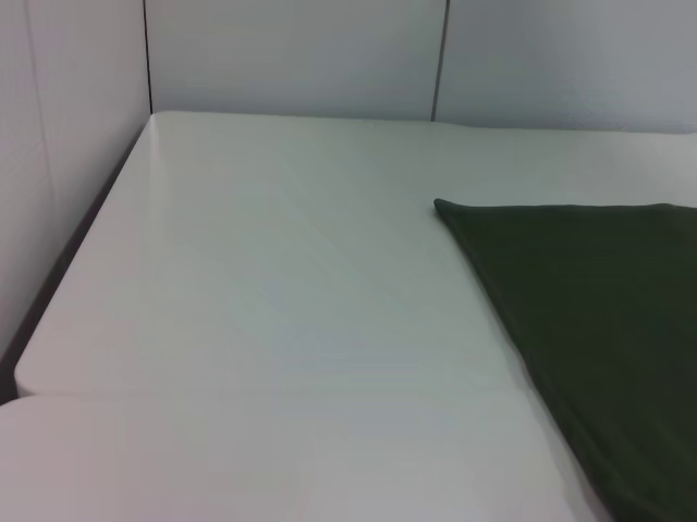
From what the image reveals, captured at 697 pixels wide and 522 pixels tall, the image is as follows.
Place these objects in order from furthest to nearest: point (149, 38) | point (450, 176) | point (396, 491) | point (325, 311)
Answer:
point (149, 38) → point (450, 176) → point (325, 311) → point (396, 491)

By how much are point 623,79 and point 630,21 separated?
0.251 feet

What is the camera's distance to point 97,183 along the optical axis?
673 millimetres

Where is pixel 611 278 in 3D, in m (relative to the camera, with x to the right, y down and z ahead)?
(0.218, 0.011, 0.539)

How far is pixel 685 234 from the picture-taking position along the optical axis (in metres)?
0.62

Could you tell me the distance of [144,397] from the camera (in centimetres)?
37.8

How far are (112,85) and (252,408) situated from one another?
1.573 feet

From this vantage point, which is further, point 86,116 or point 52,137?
point 86,116

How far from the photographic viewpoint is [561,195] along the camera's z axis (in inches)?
27.87

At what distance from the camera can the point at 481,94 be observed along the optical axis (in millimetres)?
914

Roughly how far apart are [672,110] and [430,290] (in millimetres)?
636

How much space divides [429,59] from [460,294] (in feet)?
1.59

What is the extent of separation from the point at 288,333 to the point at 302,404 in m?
0.07

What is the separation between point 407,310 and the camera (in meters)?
0.48

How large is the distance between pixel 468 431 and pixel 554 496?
57mm

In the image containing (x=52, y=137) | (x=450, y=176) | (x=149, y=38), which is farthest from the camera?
(x=149, y=38)

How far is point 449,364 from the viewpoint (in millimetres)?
424

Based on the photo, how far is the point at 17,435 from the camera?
1.132 feet

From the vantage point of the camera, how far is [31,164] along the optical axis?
511mm

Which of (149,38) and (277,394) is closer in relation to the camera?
(277,394)

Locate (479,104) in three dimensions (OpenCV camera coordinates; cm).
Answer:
(19.1, -22.3, 92.0)

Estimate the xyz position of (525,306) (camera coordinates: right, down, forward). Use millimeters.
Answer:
(136, 30, 492)

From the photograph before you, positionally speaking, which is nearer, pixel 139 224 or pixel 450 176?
pixel 139 224
